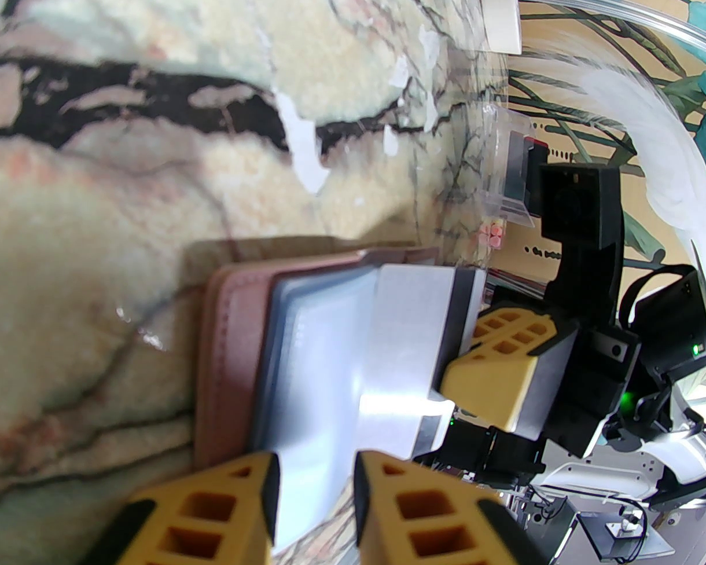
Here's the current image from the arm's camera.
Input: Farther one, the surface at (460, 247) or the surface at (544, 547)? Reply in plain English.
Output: The surface at (544, 547) is the more distant one.
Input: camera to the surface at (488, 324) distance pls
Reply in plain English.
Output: That's 18.0 centimetres.
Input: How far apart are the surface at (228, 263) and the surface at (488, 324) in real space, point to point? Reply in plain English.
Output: It comes to 14.1 centimetres.
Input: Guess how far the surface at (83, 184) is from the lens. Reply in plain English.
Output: It's 4.3 centimetres away.
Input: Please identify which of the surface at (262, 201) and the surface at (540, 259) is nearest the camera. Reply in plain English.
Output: It's the surface at (262, 201).
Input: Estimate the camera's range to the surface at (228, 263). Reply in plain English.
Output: Approximately 7.6 centimetres.
